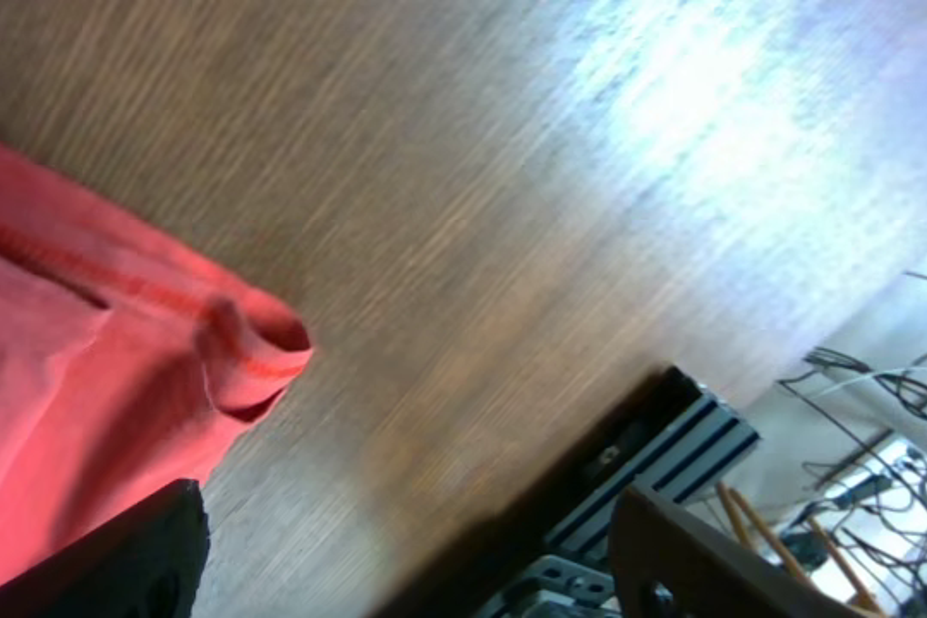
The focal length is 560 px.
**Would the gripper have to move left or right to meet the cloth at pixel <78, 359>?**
Left.

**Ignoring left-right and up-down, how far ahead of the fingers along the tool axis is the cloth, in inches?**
About 3.4 inches.

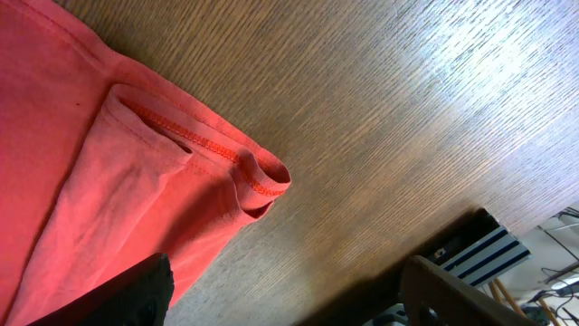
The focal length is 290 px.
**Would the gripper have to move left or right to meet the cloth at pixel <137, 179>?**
Left.

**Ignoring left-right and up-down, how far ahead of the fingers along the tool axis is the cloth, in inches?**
About 3.6 inches.

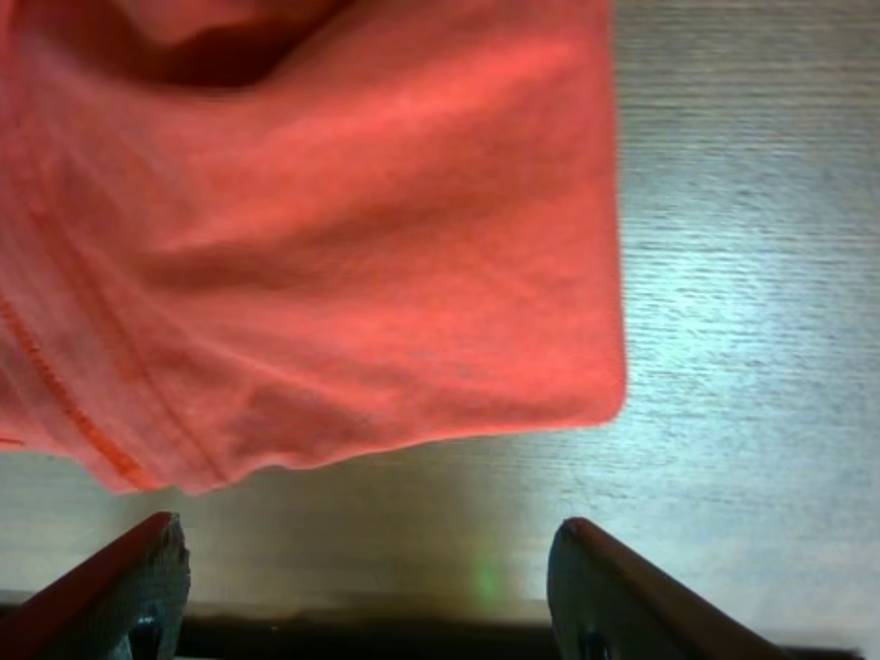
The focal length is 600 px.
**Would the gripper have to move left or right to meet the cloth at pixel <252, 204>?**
Left.

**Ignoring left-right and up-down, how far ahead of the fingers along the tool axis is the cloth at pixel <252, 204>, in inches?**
About 3.5 inches.

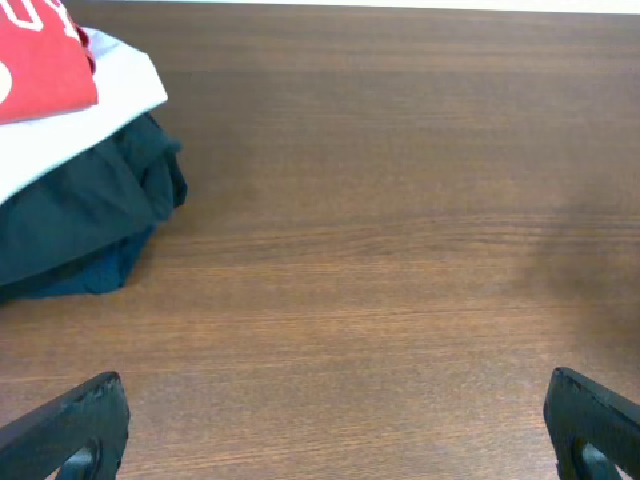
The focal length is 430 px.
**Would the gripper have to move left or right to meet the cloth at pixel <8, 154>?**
Left.

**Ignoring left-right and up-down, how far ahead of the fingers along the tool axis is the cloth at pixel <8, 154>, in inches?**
About 7.9 inches.

